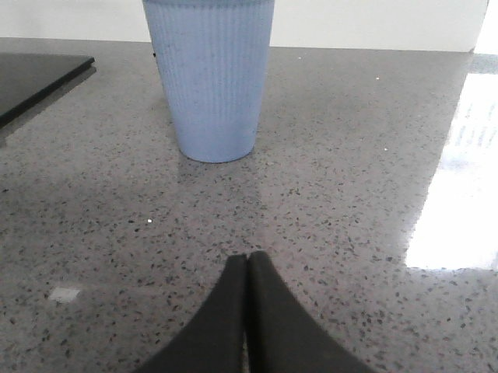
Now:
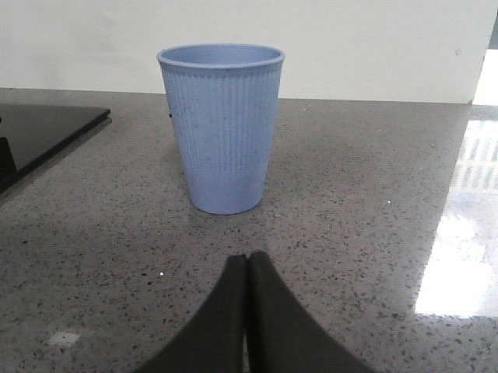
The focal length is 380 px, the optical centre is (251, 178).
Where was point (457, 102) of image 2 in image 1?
[458, 51]
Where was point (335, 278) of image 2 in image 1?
[329, 224]
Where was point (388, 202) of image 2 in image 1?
[385, 149]
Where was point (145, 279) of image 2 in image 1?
[132, 226]
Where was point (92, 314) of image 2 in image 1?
[76, 260]
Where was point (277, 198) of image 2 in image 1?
[270, 146]
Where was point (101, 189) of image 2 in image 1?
[85, 138]
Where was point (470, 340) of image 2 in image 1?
[466, 282]
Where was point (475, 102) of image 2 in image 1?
[476, 51]
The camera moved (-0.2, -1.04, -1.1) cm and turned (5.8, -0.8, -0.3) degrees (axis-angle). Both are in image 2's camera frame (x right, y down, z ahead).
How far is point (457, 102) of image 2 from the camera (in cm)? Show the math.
In image 1: (458, 51)
Lens distortion: small
With the camera's turn undone = (458, 51) rotated by (-5.8, 0.8, 0.3) degrees = (460, 93)
Shift in y = 93 − 102 = -9 px, too small to triangulate
Depth ≈ 52.6 cm
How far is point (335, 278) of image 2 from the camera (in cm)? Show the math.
In image 1: (329, 224)
Lens distortion: small
With the camera's turn undone = (329, 224) rotated by (-5.8, 0.8, 0.3) degrees = (336, 264)
Shift in y = 264 − 278 = -14 px
Pixels from centre = 264 − 178 = 86 px
Depth = (focal length × move down − pixels from centre × move ahead) ÷ shift = (380 × (-1.04) − 86 × (-1.1)) ÷ (-14) = (-395.2 − (-94.6)) ÷ (-14) = -300.6 ÷ (-14) = 21.5 cm
